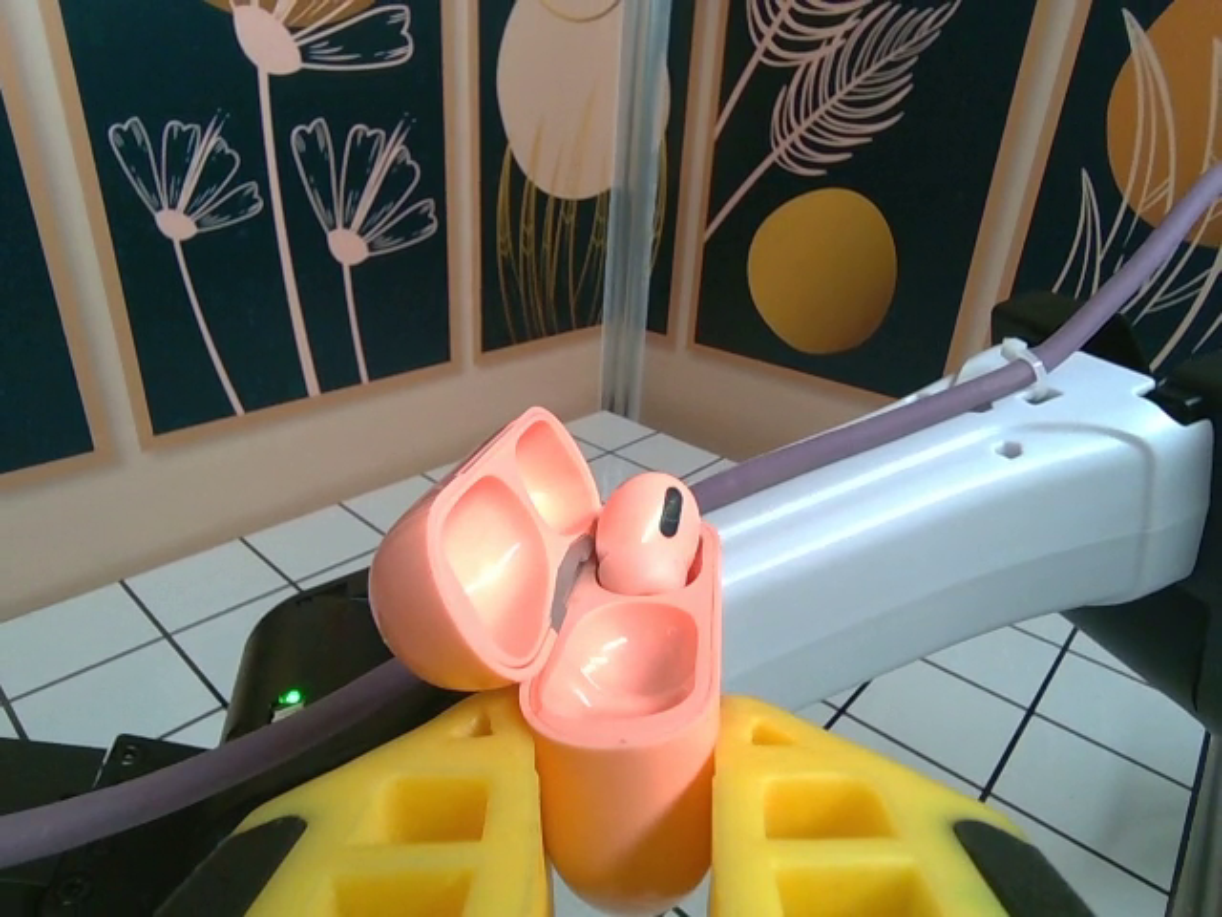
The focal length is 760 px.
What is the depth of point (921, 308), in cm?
77.2
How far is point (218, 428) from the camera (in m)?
0.655
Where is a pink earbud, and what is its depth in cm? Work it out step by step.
Pixel: (646, 535)
Edge pixels: (596, 533), (699, 533)
Apparent span = 699 - 596 = 103 px
Actual span ≈ 1.5 cm
Distance = focal length · actual span / apparent span = 760 · 1.5 / 103 = 11.1 cm
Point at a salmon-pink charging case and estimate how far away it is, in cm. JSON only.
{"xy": [621, 688], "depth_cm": 8.8}
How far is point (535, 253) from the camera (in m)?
0.874
